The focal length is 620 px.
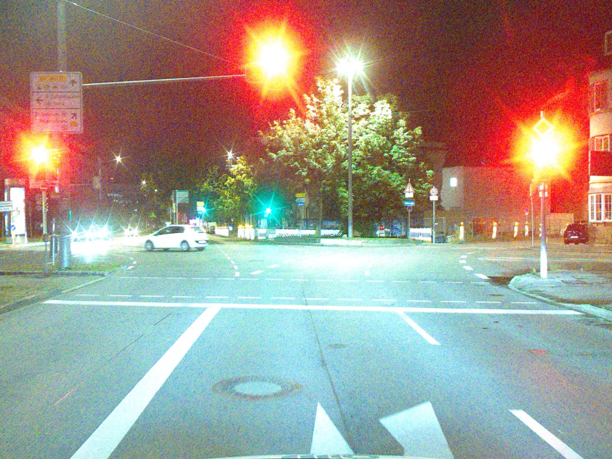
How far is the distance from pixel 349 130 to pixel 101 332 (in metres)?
37.9

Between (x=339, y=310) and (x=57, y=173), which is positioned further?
(x=57, y=173)

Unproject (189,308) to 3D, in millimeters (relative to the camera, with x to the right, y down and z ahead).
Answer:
(-2129, 1370, 11231)

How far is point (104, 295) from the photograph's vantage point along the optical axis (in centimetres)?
1321

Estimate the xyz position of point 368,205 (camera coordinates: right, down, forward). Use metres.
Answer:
(5.20, -1.88, 51.55)

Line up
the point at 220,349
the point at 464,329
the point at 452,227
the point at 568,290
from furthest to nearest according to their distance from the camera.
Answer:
the point at 452,227 → the point at 568,290 → the point at 464,329 → the point at 220,349

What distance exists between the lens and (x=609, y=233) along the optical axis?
117 ft

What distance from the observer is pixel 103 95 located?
1883cm

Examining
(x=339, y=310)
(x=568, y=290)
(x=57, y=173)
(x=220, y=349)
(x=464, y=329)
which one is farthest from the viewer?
(x=57, y=173)

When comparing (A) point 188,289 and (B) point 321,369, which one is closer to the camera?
(B) point 321,369

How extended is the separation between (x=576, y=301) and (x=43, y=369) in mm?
9827

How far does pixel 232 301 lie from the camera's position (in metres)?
12.4

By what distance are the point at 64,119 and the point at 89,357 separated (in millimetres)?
13413

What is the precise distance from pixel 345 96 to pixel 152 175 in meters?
24.2

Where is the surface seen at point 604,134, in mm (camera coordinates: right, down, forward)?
(17183, -5245, 35747)

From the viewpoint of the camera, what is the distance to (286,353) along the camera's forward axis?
7404 mm

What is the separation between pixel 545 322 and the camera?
9990mm

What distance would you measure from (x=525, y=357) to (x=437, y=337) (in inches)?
61.1

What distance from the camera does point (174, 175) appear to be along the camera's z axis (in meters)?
64.7

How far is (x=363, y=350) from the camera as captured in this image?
302 inches

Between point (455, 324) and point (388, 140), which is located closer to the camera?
point (455, 324)

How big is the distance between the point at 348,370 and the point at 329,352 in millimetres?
924

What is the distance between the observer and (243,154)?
72.4 m
